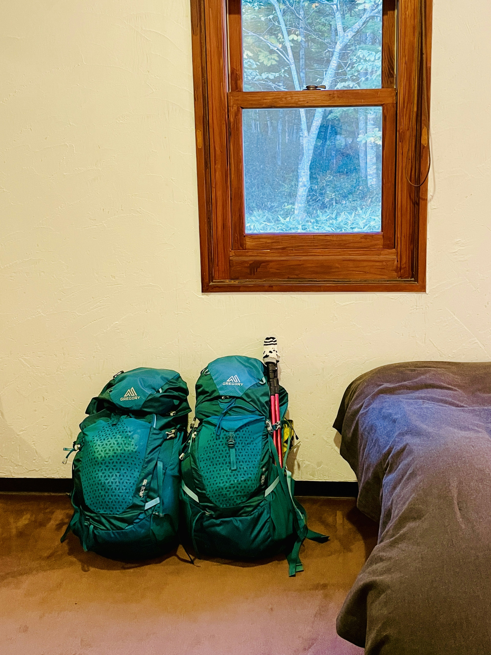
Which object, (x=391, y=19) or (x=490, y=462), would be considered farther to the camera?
(x=391, y=19)

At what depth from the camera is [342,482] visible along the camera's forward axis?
2285 millimetres

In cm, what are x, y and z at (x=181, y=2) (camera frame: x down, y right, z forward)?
(-114, -22, 201)

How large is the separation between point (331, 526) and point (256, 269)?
3.26 feet

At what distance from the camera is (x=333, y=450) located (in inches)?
89.1

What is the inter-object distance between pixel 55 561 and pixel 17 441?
0.60 m

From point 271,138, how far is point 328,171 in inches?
9.6

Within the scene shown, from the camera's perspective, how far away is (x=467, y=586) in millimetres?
1012

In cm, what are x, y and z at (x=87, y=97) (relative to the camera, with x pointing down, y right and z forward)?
(-85, -58, 210)

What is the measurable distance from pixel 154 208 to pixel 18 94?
0.65m

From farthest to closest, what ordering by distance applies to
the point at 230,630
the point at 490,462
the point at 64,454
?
the point at 64,454, the point at 230,630, the point at 490,462

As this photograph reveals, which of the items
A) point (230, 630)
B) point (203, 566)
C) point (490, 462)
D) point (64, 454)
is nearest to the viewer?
point (490, 462)

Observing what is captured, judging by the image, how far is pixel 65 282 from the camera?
7.34 feet

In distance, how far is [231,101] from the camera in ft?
6.88

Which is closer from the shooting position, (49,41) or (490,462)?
(490,462)

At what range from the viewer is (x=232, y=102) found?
2.10 metres

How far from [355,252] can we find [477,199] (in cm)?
47

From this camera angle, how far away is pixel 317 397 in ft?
7.31

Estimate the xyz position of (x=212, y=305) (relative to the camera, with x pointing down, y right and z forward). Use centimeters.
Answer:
(-9, -13, 221)

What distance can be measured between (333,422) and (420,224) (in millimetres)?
808

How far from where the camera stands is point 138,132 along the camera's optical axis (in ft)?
6.93

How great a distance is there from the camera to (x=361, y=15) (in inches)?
80.3
